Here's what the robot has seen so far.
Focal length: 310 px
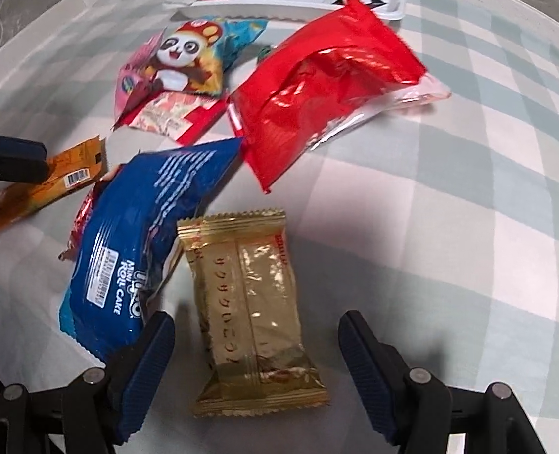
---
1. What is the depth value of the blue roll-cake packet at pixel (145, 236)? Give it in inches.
4.8
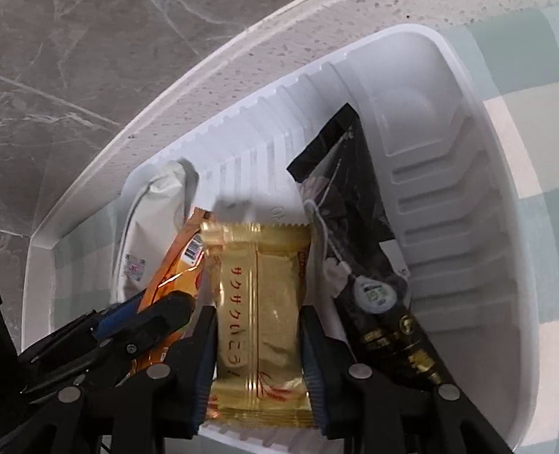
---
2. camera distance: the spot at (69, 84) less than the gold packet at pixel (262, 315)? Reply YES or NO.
NO
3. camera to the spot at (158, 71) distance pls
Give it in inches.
6.8
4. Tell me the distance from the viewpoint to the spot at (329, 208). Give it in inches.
4.6
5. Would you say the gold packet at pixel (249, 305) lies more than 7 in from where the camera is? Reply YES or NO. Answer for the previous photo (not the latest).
NO
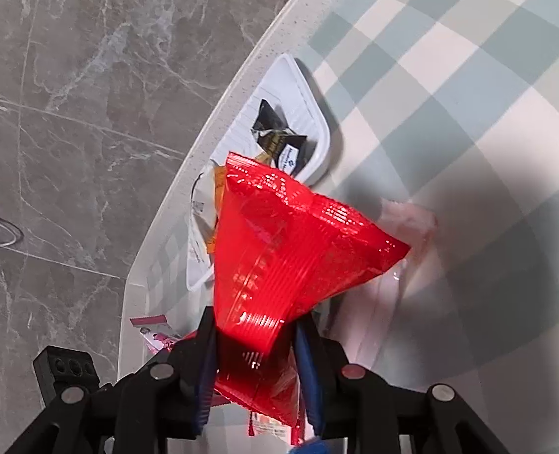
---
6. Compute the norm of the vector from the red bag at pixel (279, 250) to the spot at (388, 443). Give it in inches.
2.7
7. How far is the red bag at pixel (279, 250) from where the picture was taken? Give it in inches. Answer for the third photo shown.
4.0
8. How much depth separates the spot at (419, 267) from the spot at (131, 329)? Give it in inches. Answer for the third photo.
20.0
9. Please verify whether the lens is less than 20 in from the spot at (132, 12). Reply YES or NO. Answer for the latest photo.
YES
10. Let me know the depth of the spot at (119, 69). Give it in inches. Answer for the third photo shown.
12.8
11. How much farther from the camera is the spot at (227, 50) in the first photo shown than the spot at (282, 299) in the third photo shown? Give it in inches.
3.8
